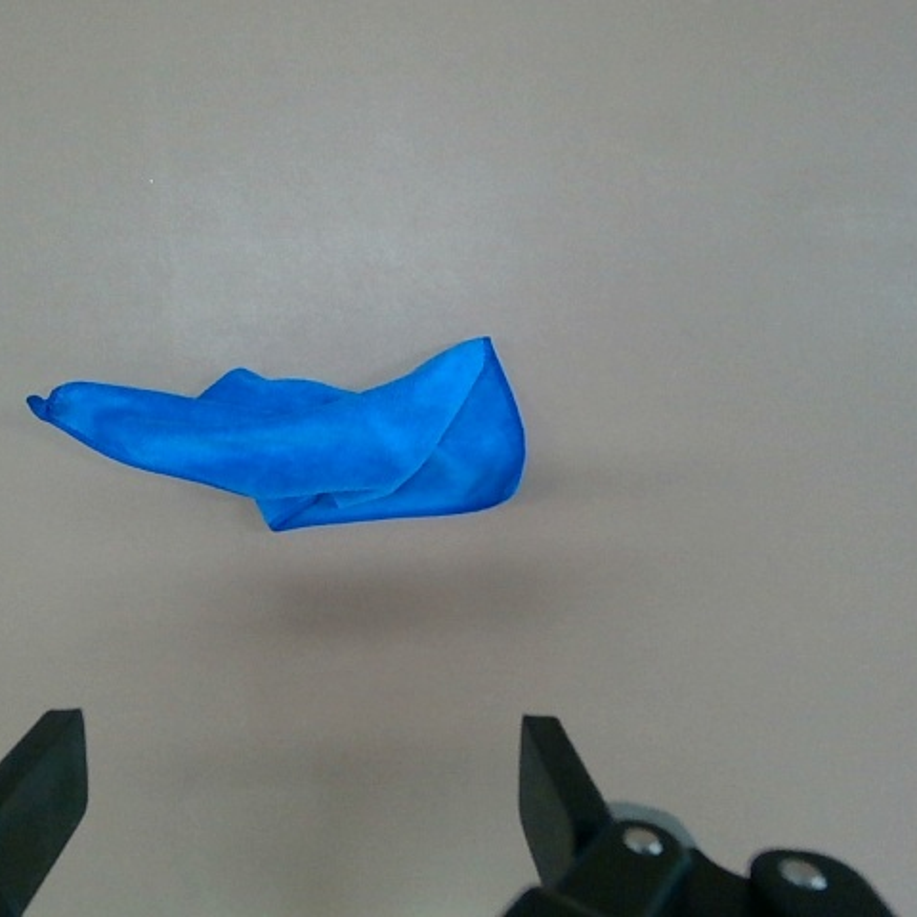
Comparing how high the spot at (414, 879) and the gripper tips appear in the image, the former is lower.
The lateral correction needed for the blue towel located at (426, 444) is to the right.
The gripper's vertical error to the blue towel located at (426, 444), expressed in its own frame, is 3.1 centimeters up.
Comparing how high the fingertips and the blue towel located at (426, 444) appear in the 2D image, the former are lower.
